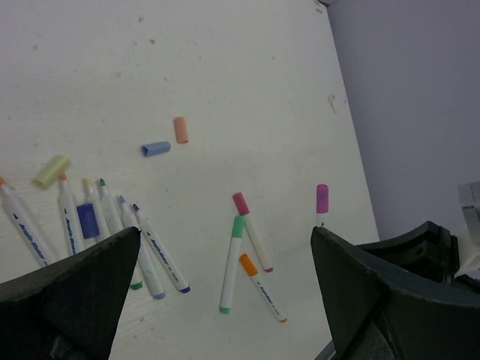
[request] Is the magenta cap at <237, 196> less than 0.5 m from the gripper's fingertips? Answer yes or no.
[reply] yes
